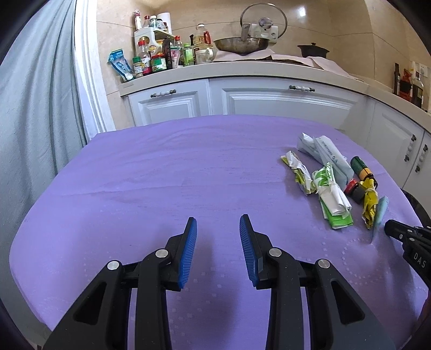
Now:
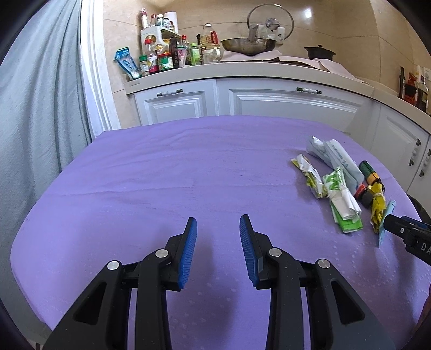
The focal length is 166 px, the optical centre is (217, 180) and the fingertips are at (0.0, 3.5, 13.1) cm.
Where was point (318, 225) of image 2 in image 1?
[307, 222]
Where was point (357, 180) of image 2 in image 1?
[347, 175]
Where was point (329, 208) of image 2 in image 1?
[318, 204]
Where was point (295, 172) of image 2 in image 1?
[284, 169]
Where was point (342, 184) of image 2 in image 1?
[331, 180]
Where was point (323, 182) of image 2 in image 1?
[313, 178]
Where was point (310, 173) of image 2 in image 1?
[299, 169]
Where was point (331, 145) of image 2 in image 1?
[321, 141]
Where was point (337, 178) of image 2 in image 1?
[326, 174]
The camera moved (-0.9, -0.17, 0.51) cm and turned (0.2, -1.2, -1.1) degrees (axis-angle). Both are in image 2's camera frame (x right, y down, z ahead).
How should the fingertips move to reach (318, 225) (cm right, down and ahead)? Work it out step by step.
In image 1: (307, 222)
Lens distortion: too large to triangulate
Depth by eye ≈ 15.1 cm
Right of the camera ≈ 11.0 cm
Down from the camera ≈ 4.9 cm
From the fingertips = (right, down, depth) - fingertips = (11.0, 4.9, 15.1) - (0.0, 3.5, 13.1) = (11.0, 1.4, 2.0) cm
If I closed now, would that point be between the fingertips? no
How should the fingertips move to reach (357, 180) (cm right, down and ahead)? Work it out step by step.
In image 1: (347, 175)
Lens distortion: too large to triangulate
Depth by eye ≈ 15.1 cm
Right of the camera ≈ 17.2 cm
Down from the camera ≈ -0.1 cm
From the fingertips = (right, down, depth) - fingertips = (17.2, -0.1, 15.1) - (0.0, 3.5, 13.1) = (17.2, -3.6, 2.0) cm
If I closed now, would that point be between the fingertips? no
